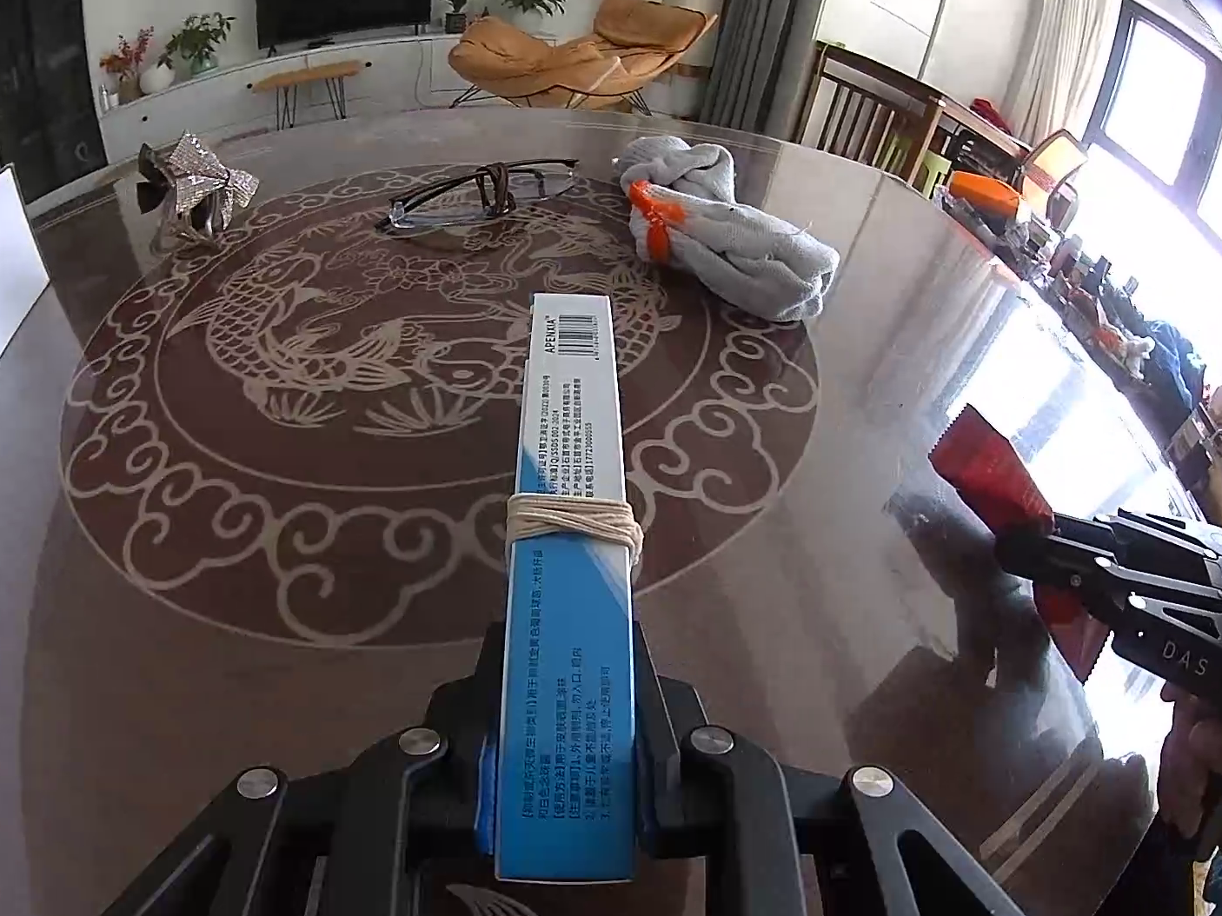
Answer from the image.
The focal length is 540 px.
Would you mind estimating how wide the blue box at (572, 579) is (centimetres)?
2 centimetres.
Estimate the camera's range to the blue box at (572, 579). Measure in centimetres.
9 centimetres.
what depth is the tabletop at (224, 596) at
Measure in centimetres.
13 centimetres.
